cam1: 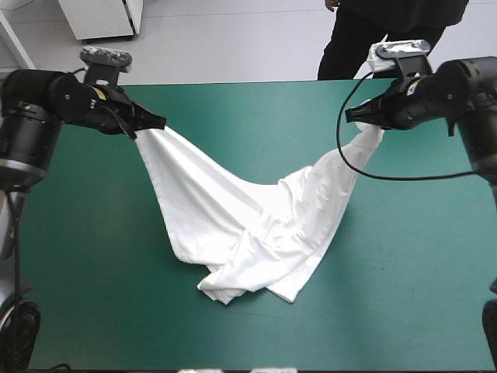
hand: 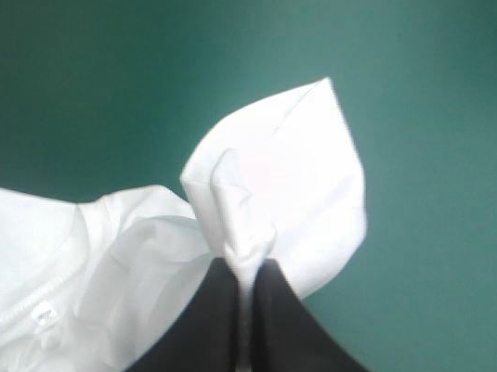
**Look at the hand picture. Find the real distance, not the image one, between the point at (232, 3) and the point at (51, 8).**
189mm

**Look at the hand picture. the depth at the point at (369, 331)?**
383mm

